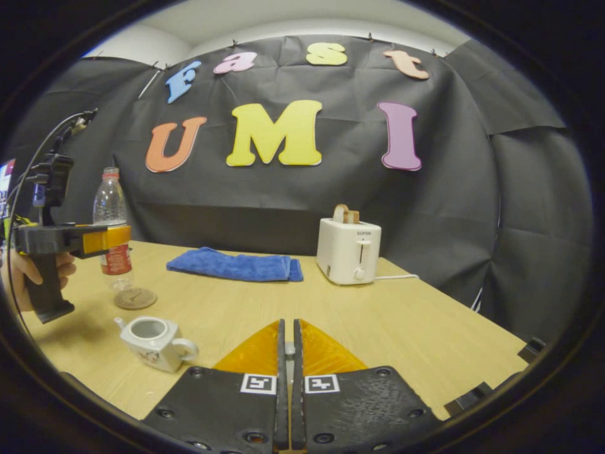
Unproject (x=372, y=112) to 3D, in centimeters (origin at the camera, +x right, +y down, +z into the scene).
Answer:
(26.6, -48.4, 63.3)

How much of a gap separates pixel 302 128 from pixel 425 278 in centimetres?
76.4

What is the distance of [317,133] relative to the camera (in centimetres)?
67.6

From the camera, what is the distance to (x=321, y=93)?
26.04 inches

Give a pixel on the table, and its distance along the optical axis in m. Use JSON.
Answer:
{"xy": [390, 328], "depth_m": 0.271}

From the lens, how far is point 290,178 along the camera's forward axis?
0.705 m

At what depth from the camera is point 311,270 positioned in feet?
1.900

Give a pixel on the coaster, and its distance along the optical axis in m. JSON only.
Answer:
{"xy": [135, 298], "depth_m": 0.270}

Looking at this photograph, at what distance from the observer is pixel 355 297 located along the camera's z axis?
395 millimetres

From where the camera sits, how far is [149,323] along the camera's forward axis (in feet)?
0.516

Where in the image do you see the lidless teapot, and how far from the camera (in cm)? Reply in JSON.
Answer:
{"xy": [155, 341], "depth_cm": 13.0}

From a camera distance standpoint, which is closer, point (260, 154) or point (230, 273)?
point (230, 273)

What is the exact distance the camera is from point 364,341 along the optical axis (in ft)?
0.783

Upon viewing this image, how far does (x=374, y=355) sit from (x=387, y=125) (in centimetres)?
75.9

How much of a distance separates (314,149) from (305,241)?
14.42 inches

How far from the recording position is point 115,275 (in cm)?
22.8

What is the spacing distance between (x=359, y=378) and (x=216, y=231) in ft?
2.590

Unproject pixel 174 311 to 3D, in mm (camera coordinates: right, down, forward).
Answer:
(-213, 156, 274)

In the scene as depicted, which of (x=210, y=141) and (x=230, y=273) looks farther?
(x=210, y=141)

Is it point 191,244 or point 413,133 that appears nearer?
point 413,133
